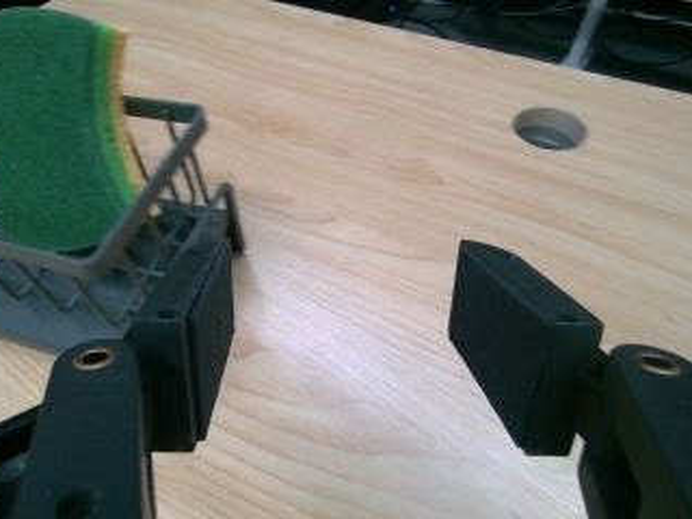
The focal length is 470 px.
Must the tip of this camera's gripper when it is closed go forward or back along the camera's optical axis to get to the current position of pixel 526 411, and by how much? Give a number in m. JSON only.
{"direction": "back", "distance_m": 0.032}

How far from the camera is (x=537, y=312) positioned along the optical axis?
7.8cm

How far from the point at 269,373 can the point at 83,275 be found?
0.358ft

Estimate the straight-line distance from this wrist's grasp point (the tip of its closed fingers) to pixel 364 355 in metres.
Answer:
0.135

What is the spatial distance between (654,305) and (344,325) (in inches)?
6.42

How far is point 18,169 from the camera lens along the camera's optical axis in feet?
0.635

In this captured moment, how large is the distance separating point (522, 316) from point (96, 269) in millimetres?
135

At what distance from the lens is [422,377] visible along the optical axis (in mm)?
234

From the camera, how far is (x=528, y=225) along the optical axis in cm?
29.6

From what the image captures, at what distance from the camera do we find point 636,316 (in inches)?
10.12

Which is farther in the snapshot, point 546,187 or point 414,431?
point 546,187

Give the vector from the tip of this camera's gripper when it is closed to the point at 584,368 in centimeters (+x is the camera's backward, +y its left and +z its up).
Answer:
(3.6, -3.8, -1.1)

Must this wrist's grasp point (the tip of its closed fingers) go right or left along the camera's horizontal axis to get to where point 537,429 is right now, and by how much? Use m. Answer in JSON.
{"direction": "right", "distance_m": 0.033}

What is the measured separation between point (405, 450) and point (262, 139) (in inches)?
9.40

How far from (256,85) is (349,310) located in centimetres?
23.5

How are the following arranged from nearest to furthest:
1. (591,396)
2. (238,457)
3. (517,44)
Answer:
(591,396), (238,457), (517,44)

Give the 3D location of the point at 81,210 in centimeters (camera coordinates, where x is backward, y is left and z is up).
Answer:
(-19.6, 11.6, 2.1)

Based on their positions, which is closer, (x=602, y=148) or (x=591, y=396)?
(x=591, y=396)

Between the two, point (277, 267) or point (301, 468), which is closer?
point (301, 468)

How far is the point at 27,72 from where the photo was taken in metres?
0.182

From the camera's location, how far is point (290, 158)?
1.096 feet

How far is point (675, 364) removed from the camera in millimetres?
70

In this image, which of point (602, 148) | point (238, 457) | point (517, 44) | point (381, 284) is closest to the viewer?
point (238, 457)

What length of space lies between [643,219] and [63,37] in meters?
0.324

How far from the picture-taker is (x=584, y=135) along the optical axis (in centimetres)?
35.1

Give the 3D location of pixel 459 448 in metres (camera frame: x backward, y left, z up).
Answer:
(-0.214, -0.050, -0.084)

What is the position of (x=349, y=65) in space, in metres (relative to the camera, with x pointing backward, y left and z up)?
(-0.409, -0.002, 0.168)
